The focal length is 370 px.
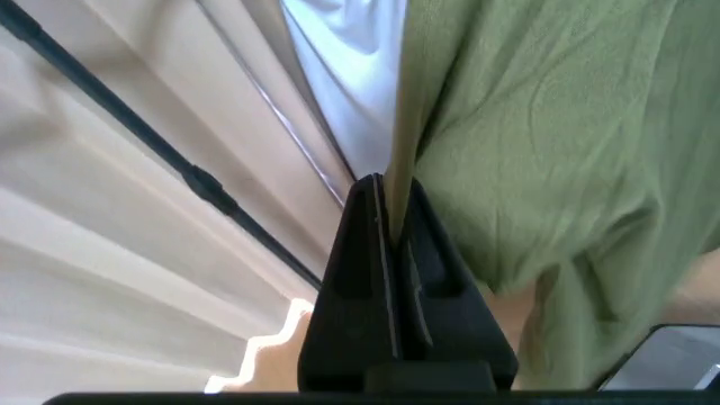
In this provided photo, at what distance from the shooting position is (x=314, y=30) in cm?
63.0

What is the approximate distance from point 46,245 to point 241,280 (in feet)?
1.493

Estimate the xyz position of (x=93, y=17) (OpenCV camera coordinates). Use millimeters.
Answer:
(-378, -263, 529)

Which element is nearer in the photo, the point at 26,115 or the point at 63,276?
the point at 26,115

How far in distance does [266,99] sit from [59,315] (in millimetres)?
601

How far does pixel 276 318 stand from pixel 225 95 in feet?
2.587

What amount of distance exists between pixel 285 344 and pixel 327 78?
0.961 metres

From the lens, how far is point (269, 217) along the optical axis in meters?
0.953

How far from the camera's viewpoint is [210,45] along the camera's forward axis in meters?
0.589

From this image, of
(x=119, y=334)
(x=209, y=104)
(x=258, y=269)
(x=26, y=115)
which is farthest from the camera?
(x=258, y=269)

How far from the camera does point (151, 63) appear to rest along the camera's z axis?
0.605 meters

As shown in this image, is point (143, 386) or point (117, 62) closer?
point (117, 62)

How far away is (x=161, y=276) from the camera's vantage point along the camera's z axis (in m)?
0.817

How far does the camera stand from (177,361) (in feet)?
3.366

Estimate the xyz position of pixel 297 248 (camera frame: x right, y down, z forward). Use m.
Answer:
(-0.175, 0.137, 1.081)

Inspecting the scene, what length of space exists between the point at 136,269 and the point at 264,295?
1.375 ft

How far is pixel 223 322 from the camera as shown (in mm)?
1093

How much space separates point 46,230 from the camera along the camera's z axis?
62.1cm

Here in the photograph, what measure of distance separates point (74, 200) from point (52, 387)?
0.477 metres

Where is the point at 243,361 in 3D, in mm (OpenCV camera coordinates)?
(-393, 554, 1269)

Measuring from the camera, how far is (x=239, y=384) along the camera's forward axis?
125.7 cm

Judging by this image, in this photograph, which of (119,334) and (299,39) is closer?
(299,39)

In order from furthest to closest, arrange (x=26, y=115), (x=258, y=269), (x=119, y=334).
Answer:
(x=258, y=269) → (x=119, y=334) → (x=26, y=115)
